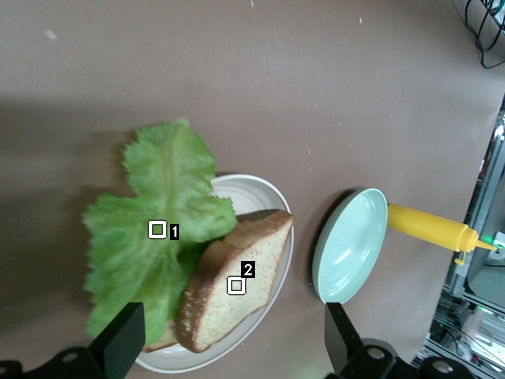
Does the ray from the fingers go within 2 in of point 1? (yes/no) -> No.
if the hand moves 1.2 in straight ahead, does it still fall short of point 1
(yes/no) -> Yes.
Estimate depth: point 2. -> Approx. 9.6 in.
